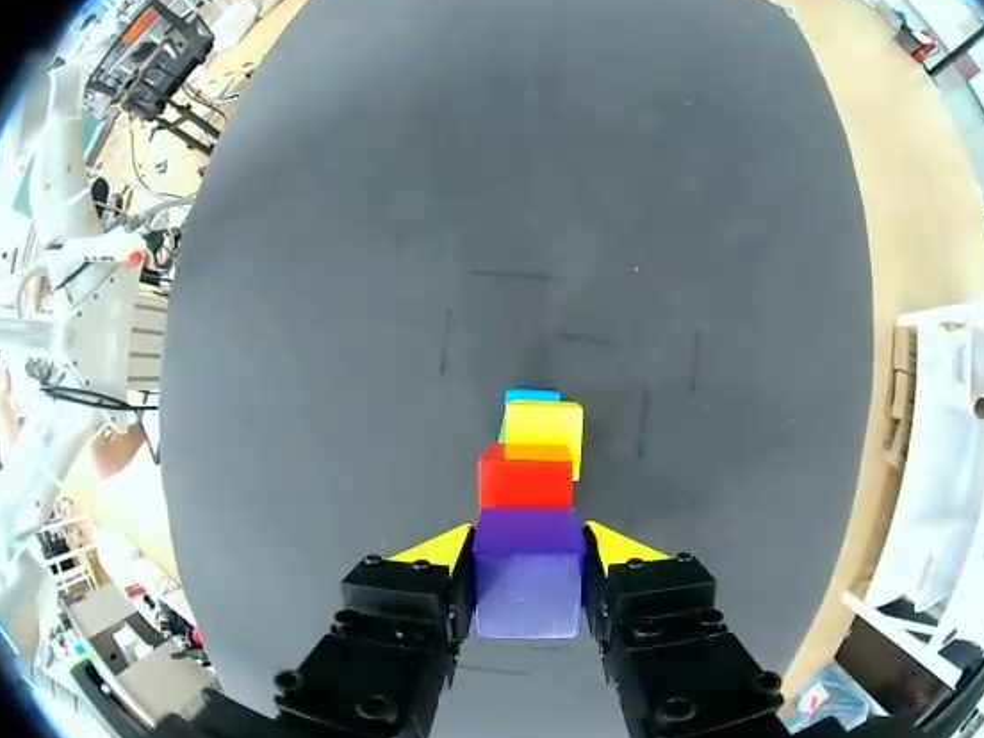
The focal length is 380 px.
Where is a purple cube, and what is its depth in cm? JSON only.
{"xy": [544, 557], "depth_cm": 9.6}
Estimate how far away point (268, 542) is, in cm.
24.1
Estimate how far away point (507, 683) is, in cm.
23.9
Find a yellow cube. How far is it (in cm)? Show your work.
Location: (533, 423)
Endpoints: (503, 441), (582, 441)
Size in the image = 582 - 503 = 79 px
Actual size ≈ 3.0 cm
Distance from the camera = focal length · actual size / size in the image = 380 · 3.0 / 79 = 14.4 cm
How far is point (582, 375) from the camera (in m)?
0.231
